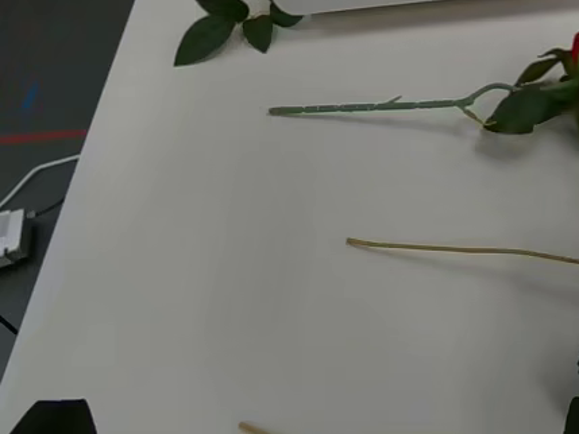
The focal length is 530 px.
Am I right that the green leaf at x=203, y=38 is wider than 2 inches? No.
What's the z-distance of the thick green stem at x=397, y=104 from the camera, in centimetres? 45.4 centimetres.
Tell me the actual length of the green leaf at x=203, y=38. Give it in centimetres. 6.9 centimetres.
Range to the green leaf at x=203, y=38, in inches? 21.5 inches.
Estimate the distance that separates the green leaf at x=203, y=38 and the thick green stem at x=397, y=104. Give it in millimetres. 220 millimetres.
